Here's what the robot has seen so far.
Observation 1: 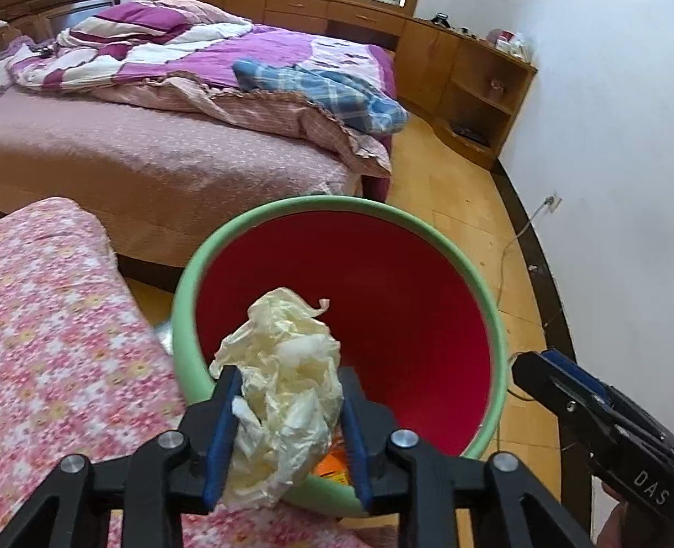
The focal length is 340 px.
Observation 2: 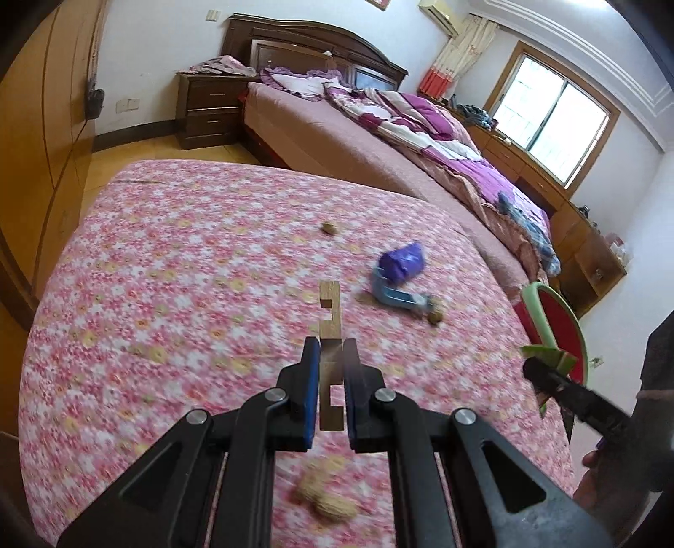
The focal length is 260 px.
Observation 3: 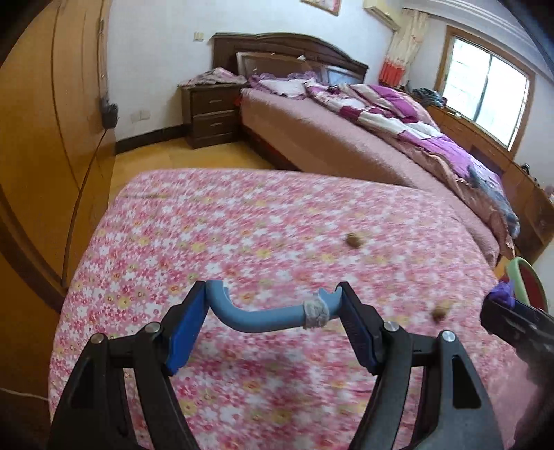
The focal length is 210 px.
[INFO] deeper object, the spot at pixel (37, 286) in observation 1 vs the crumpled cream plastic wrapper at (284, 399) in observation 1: The spot at pixel (37, 286) in observation 1
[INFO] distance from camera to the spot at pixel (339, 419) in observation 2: 10.6 centimetres
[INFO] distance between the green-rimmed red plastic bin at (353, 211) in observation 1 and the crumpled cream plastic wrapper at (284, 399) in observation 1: 22.1 centimetres
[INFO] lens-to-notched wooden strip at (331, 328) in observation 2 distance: 12.7 centimetres
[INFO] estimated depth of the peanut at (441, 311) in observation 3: 14.9 centimetres
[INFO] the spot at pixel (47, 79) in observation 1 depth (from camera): 71.2 centimetres
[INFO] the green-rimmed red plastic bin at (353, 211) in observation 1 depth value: 29.8 centimetres
